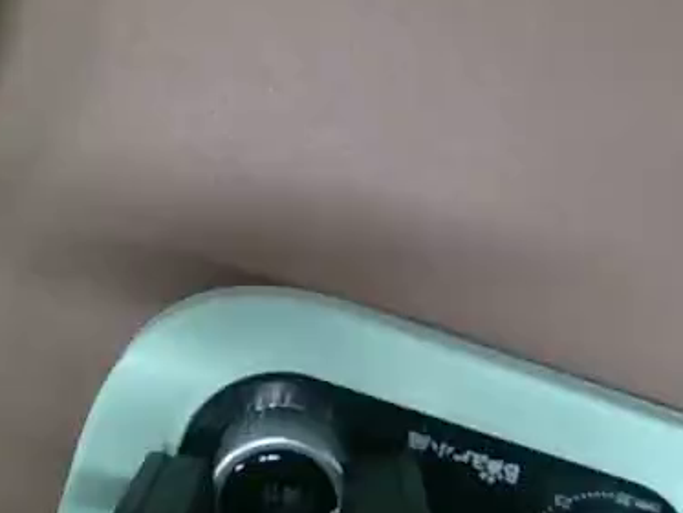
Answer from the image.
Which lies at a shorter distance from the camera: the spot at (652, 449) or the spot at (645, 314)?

The spot at (652, 449)

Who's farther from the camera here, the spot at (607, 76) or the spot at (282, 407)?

The spot at (607, 76)

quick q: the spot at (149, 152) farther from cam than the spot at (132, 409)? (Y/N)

Y

